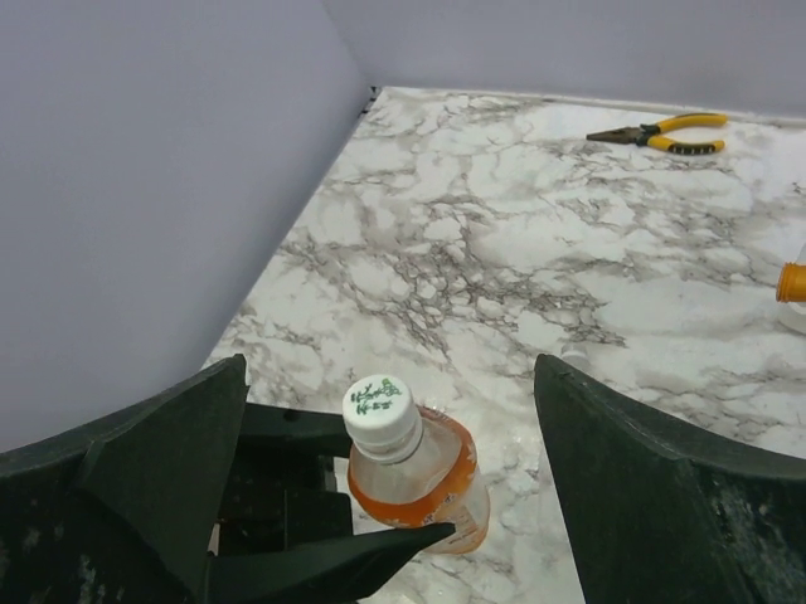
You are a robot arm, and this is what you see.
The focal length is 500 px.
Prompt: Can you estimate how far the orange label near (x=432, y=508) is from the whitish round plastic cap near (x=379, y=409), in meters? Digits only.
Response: 0.069

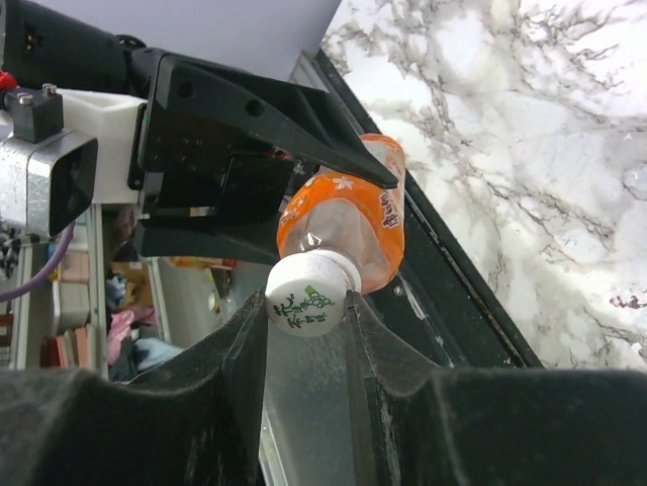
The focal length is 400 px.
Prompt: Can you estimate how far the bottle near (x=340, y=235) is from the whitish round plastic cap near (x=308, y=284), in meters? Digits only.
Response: 0.046

